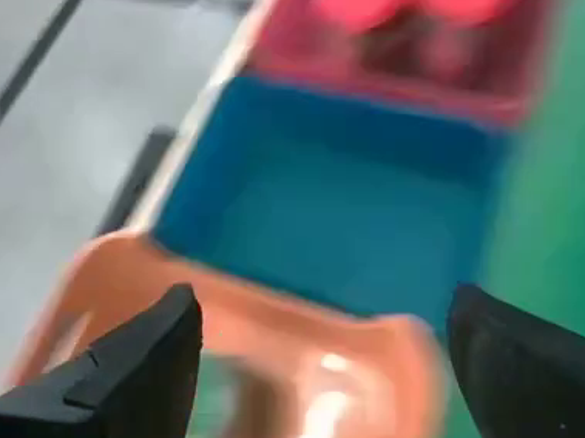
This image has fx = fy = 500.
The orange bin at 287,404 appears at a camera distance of 0.300 m.
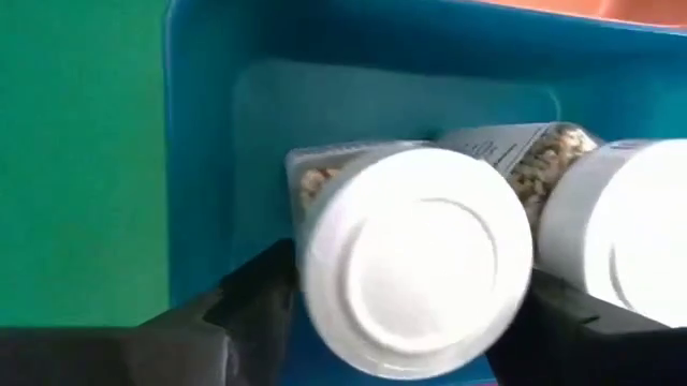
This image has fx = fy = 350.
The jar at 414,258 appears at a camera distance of 0.062 m.
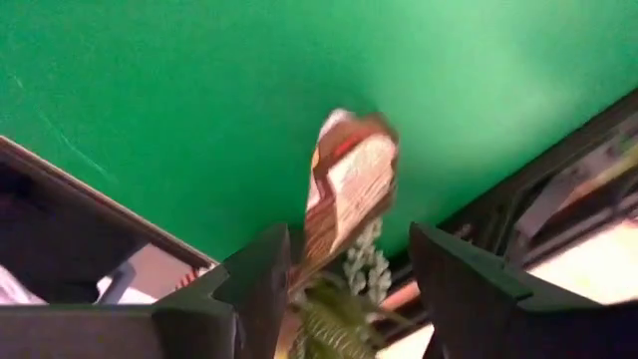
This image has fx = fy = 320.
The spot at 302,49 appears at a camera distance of 0.192 m.
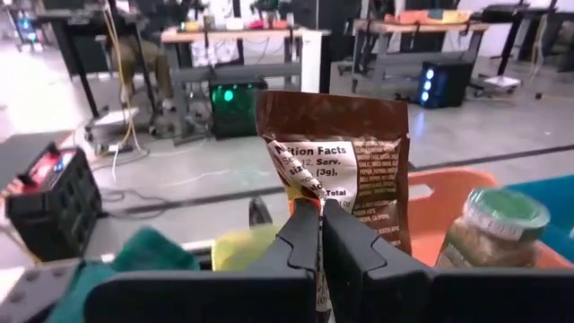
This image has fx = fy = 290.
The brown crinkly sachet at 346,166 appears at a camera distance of 0.114 m.
